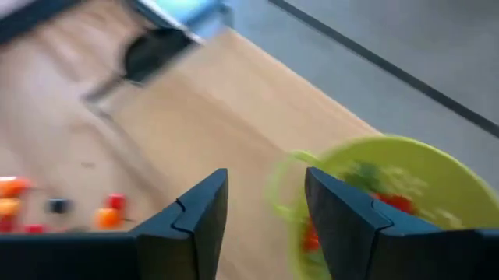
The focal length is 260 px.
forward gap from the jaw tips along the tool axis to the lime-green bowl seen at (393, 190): 9.9 centimetres
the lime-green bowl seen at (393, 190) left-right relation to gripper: right
